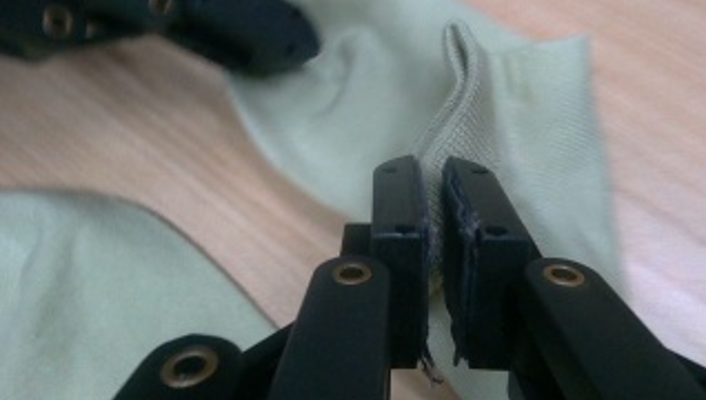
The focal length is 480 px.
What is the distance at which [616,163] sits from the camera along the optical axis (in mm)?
143

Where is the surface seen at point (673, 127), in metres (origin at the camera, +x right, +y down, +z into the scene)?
(0.102, -0.023, 0.147)

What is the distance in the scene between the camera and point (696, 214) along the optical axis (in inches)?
5.44

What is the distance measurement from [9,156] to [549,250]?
0.17 m

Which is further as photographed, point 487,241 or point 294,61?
point 294,61

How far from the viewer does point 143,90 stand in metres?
0.17

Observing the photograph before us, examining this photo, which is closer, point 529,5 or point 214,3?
point 214,3

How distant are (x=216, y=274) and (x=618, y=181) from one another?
0.12 metres

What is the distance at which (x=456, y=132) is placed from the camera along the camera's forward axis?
122 millimetres

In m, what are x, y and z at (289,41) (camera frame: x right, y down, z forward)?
(-0.018, -0.045, 0.137)

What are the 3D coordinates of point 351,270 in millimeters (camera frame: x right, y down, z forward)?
(0, 11, 75)

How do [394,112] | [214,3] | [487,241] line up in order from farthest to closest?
[394,112]
[214,3]
[487,241]

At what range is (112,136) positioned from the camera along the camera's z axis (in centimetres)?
16.1

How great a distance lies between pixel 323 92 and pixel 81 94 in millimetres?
83

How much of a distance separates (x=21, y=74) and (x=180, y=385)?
0.16 meters

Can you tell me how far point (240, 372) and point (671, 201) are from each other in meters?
0.14

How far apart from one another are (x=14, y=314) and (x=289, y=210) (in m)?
0.08

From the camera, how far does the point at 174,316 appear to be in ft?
0.47

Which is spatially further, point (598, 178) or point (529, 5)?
point (529, 5)

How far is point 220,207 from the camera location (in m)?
0.15

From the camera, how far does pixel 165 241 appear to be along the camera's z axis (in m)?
0.15

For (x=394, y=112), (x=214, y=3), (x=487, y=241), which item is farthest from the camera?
(x=394, y=112)

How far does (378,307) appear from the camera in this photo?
6.5 cm
